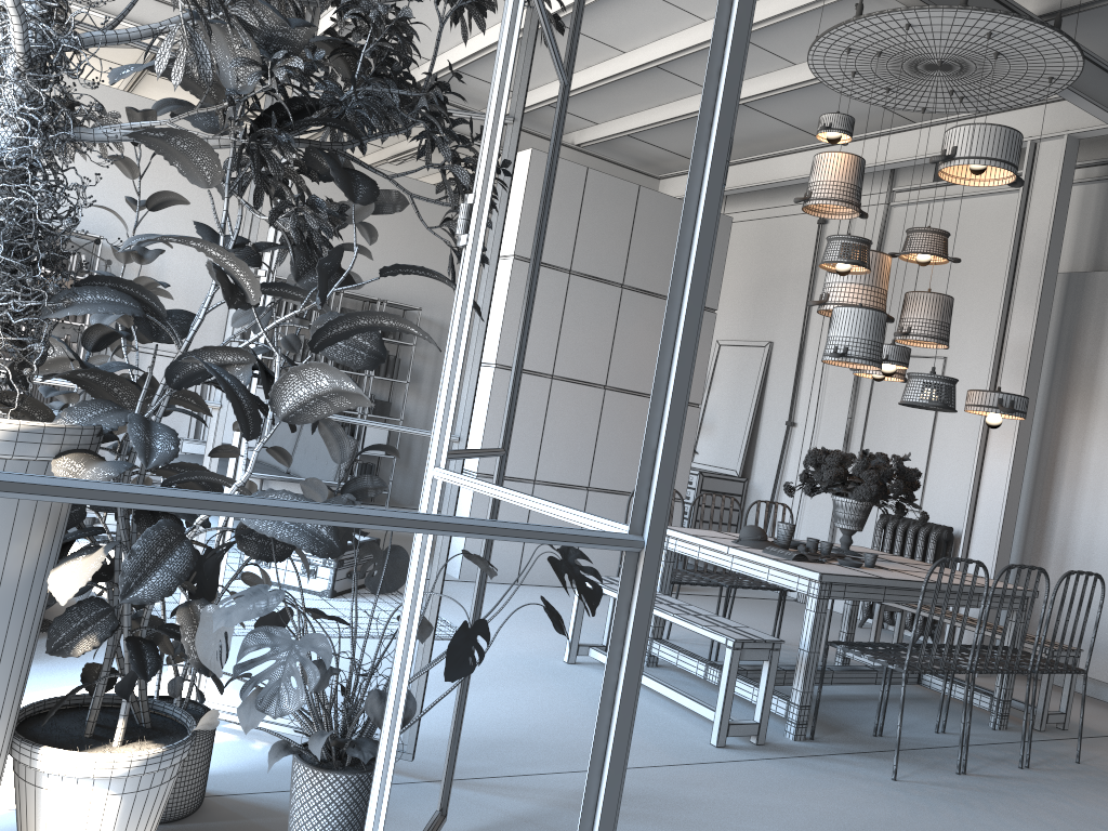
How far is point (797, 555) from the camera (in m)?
4.861
